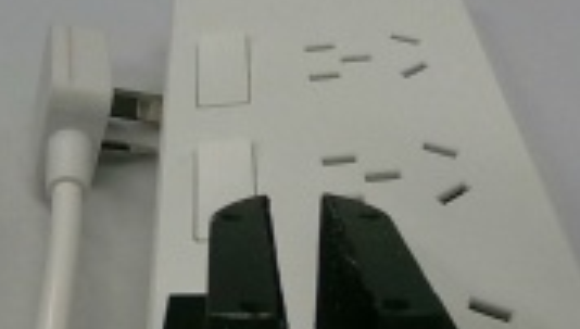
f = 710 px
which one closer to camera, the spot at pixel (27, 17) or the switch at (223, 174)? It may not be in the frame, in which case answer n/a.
It's the switch at (223, 174).
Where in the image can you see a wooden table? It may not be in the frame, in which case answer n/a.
n/a
